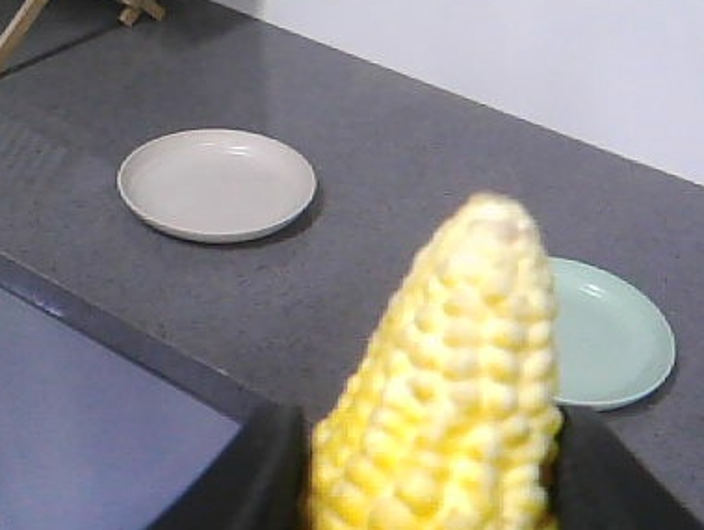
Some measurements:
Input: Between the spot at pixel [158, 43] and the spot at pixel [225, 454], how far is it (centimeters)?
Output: My estimate is 122.4 centimeters.
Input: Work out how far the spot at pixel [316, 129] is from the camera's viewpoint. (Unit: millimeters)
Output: Roughly 1122 millimeters from the viewpoint.
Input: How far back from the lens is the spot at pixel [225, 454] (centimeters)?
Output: 10.2 centimeters, roughly.
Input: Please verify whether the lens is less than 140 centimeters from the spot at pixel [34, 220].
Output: yes
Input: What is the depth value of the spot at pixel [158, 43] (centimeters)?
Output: Roughly 125.8 centimeters from the viewpoint.
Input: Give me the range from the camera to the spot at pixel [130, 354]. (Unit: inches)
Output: Maybe 33.1 inches.
